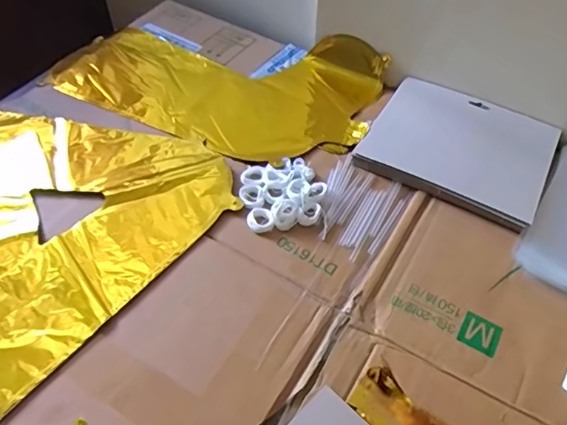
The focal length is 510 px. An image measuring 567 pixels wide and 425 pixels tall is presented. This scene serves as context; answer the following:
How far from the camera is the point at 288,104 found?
642 millimetres

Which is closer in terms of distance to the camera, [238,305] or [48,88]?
[238,305]

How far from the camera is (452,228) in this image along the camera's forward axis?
1.720 ft

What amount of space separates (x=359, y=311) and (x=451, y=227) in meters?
0.143

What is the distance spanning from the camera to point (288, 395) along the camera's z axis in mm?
416

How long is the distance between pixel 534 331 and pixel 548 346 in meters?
0.017

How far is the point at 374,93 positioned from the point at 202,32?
0.885ft

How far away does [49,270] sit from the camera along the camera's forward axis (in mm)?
472

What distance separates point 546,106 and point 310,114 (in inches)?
11.59

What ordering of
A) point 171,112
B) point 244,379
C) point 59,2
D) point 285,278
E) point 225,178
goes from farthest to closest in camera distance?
point 59,2, point 171,112, point 225,178, point 285,278, point 244,379

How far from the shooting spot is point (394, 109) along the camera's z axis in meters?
0.622

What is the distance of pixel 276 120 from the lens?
2.032ft

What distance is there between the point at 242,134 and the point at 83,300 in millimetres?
256

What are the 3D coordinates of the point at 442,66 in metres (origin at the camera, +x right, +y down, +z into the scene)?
(0.204, -0.188, 0.655)

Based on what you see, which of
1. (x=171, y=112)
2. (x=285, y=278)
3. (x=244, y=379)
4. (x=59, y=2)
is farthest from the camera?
(x=59, y=2)

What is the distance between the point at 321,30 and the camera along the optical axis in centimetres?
68.3

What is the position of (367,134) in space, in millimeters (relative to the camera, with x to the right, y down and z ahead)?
(97, -90, 590)

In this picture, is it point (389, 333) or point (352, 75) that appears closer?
point (389, 333)

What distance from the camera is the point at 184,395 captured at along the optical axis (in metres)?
0.411

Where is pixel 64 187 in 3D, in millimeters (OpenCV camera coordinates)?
(-229, -26, 544)

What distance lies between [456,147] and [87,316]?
437 millimetres

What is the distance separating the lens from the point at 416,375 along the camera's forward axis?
0.422m

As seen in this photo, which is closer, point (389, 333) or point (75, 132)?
point (389, 333)
